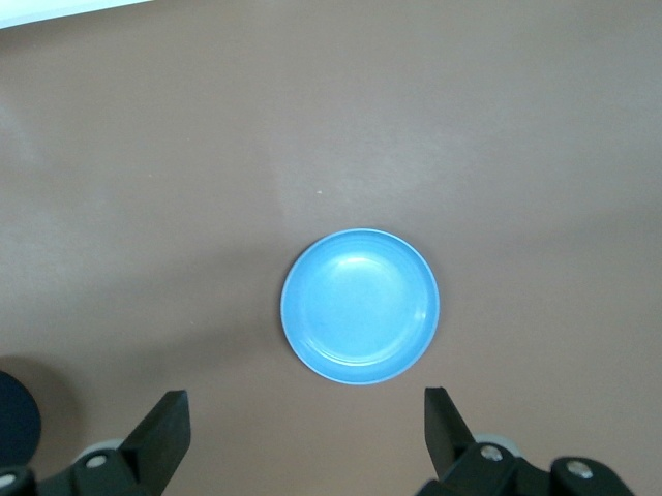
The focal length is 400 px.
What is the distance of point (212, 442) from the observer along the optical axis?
527mm

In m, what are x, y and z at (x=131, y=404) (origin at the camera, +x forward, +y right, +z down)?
(0.515, -0.262, 0.201)

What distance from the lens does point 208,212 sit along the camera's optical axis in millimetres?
500

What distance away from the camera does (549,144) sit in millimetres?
521

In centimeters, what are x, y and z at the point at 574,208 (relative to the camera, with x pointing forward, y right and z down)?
(53.1, 32.2, -5.5)

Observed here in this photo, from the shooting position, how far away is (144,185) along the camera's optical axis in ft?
1.615

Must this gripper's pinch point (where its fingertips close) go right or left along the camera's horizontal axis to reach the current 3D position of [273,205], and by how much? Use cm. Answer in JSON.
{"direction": "left", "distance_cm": 6.5}

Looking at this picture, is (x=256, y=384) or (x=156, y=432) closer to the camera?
(x=156, y=432)

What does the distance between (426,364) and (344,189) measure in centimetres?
25.6

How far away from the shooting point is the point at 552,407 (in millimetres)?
553

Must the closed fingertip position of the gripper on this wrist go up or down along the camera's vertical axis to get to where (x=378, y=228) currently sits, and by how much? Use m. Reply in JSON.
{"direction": "up", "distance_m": 0.086}

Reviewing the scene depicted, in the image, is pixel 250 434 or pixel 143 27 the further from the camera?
pixel 250 434

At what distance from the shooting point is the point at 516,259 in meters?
0.532

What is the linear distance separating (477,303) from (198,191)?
39.0 cm

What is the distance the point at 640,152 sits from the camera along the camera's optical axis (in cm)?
53.0

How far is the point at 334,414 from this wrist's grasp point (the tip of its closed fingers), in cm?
40.4

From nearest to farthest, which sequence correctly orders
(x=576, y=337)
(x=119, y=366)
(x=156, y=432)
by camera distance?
(x=156, y=432), (x=119, y=366), (x=576, y=337)

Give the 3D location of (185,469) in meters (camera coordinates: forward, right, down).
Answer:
(0.527, -0.196, 0.293)

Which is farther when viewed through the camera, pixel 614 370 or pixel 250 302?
pixel 614 370

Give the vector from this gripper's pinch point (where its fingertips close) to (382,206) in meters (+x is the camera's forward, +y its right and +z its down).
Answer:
(0.350, 0.073, -0.116)

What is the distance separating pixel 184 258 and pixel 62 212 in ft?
0.518

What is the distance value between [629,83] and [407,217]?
1.126 ft

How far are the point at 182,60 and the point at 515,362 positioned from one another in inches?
22.90

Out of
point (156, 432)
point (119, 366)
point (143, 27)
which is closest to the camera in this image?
point (156, 432)

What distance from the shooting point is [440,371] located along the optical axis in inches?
21.16

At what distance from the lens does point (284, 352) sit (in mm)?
522

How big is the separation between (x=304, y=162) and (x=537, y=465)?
52.7 centimetres
